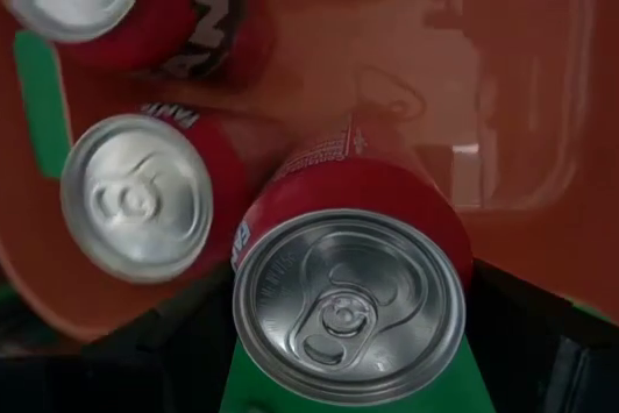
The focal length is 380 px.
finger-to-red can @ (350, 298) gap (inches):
1.1
